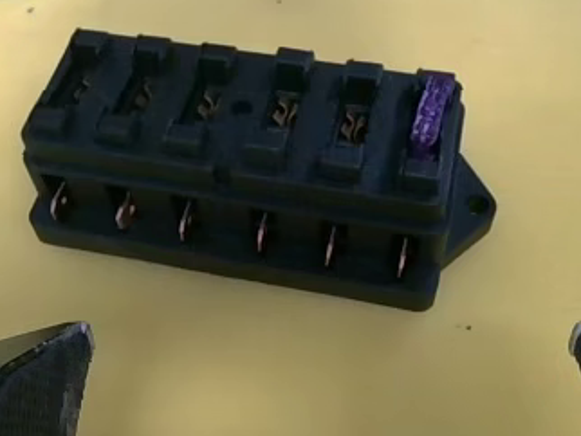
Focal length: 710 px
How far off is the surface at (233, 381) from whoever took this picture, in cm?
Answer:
14.4
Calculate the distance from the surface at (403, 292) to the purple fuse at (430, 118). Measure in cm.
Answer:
3.5
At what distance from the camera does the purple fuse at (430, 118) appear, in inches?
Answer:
5.5
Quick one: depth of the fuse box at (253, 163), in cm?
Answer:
14.0
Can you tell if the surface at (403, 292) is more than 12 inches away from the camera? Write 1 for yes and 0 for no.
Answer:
0
